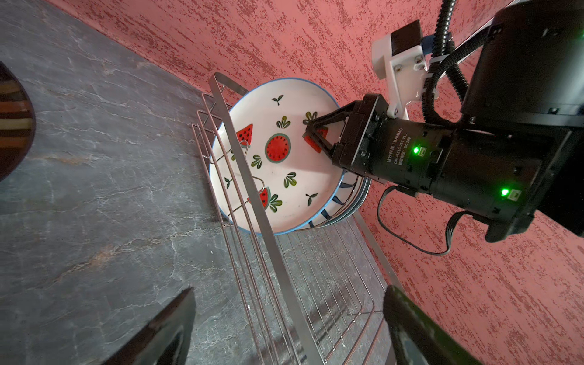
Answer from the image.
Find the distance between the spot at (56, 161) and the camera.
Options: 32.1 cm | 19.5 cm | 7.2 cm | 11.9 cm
19.5 cm
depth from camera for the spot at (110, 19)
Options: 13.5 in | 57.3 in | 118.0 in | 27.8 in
13.5 in
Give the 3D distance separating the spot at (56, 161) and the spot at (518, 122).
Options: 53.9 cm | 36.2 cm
36.2 cm
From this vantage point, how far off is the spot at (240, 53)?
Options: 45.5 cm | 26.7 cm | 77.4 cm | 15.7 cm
45.5 cm
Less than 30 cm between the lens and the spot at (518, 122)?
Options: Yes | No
Yes
